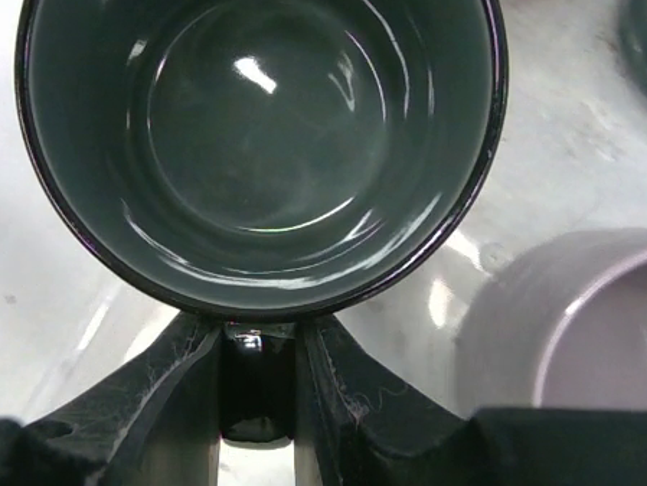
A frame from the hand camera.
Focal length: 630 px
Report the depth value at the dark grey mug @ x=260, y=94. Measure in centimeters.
13.9 cm, roughly.
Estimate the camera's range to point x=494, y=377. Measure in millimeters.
I'd say 186 mm.
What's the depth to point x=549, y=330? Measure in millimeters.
Its depth is about 156 mm.
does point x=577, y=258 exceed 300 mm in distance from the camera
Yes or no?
No
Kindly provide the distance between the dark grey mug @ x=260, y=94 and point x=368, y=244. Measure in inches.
About 1.7 in, straight-line.
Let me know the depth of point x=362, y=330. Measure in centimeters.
Estimated at 24.6 cm.
